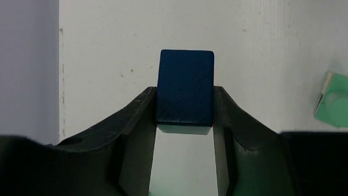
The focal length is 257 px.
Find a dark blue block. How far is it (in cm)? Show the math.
Pixel: (186, 91)
Endpoints: (156, 90), (214, 93)
Size in pixels = √((214 - 156)² + (93 - 90)²) = 58 px
Real size ≈ 3.1 cm
Depth = focal length × real size / size in pixels = 257 × 3.1 / 58 = 13.7 cm
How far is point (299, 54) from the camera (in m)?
0.380
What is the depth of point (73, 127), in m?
0.563
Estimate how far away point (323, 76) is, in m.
0.368
